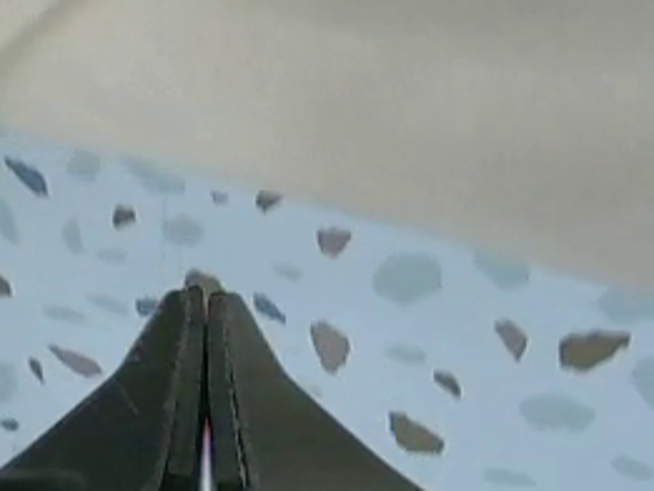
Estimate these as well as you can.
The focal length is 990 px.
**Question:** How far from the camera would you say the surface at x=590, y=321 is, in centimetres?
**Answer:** 26.0 centimetres

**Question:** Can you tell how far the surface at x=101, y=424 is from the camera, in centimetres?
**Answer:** 9.2 centimetres

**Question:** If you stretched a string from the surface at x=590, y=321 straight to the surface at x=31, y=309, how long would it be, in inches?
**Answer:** 7.3 inches

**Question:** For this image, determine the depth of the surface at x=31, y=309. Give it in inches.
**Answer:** 13.2 inches

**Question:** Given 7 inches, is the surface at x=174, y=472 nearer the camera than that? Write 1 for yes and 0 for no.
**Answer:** 1

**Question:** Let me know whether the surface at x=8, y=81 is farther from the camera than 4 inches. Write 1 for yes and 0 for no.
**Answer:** 1

